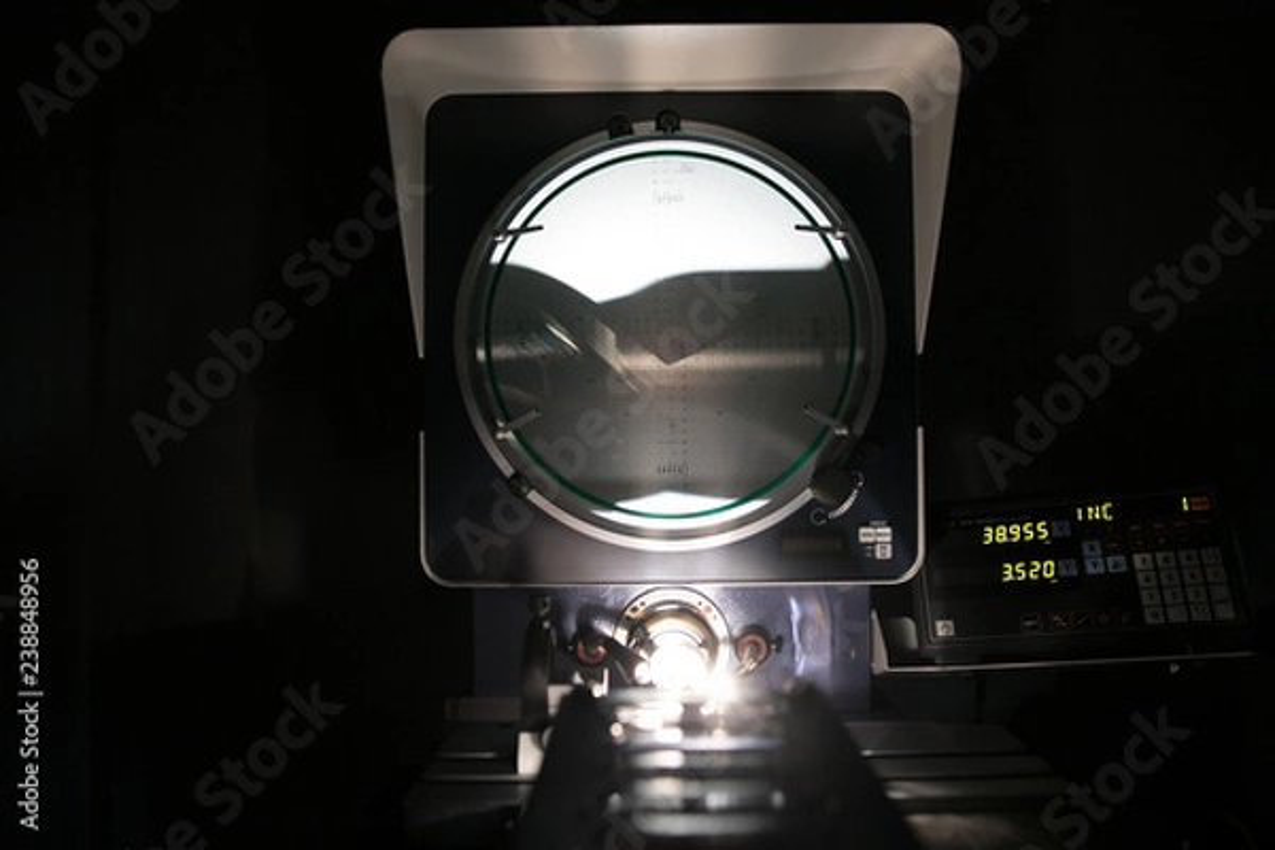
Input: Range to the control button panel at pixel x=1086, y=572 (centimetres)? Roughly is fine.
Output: 115 centimetres.
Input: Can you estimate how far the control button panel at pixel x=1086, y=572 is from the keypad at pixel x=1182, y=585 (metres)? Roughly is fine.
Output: 0.08 metres.
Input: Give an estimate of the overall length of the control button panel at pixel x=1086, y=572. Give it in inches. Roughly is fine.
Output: 10 inches.
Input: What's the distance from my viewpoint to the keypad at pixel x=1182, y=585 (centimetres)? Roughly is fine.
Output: 115 centimetres.
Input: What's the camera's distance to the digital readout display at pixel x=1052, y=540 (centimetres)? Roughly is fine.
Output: 116 centimetres.
